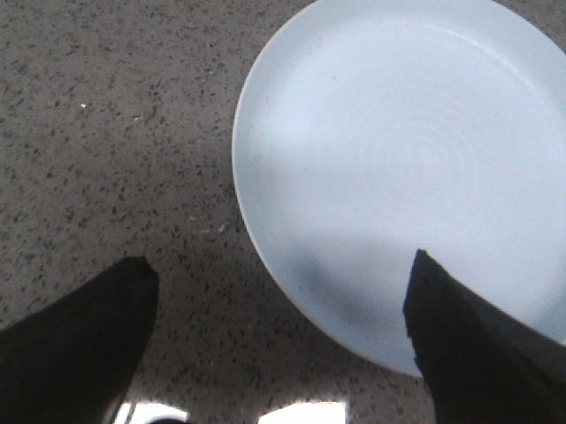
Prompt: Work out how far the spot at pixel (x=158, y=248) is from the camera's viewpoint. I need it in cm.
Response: About 18.9 centimeters

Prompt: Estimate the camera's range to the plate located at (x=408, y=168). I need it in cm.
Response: About 21.4 centimeters

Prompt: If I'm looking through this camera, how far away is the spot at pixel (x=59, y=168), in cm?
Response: About 19.3 centimeters

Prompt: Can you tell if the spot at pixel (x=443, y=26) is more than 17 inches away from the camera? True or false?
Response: False

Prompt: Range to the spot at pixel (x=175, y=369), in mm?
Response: About 177 millimeters

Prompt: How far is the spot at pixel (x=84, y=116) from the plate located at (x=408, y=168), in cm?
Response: About 15.6 centimeters

